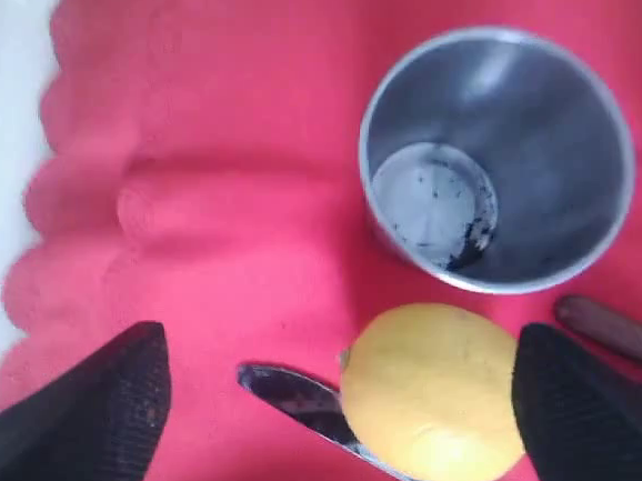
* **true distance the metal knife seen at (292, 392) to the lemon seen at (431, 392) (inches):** 2.6
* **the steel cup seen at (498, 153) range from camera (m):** 0.217
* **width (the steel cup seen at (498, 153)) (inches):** 3.0
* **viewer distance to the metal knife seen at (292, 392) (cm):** 20.9
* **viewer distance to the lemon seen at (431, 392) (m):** 0.165
